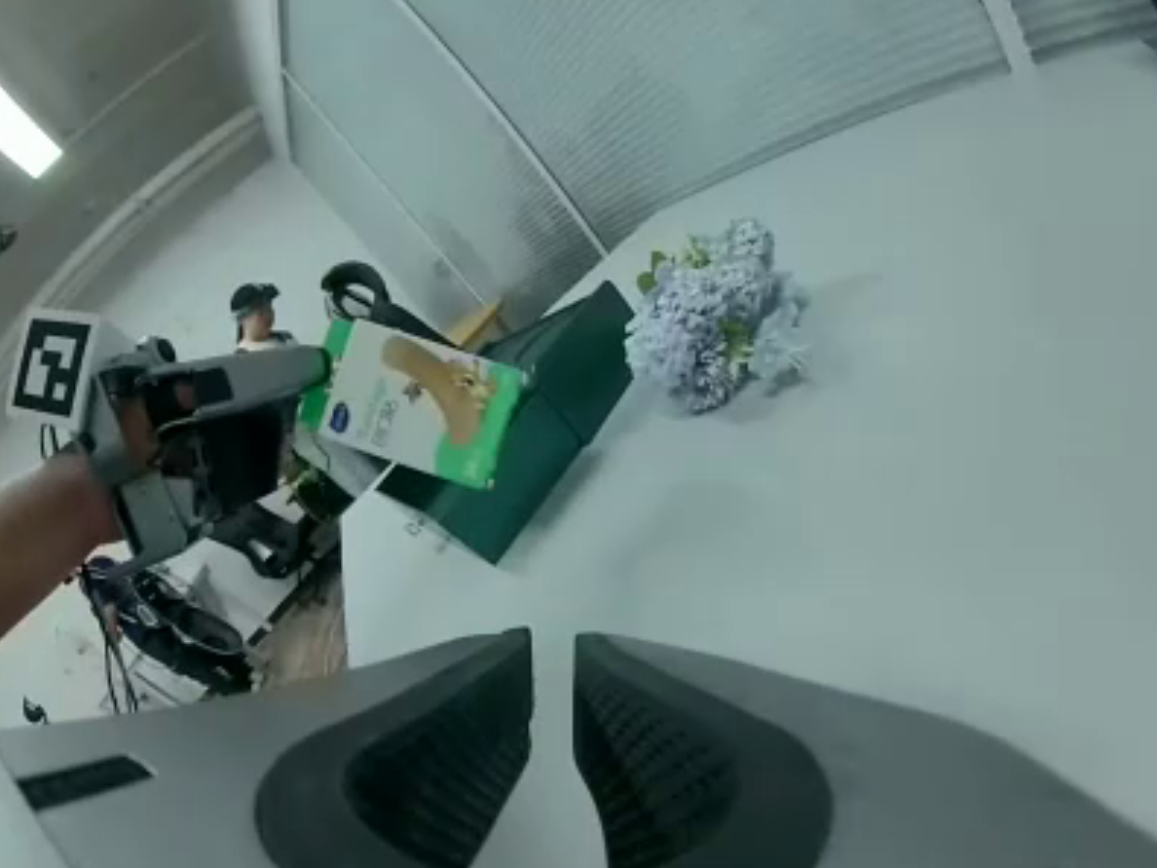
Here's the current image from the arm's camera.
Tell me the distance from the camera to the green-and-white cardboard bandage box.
About 252mm
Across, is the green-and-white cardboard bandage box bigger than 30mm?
Yes
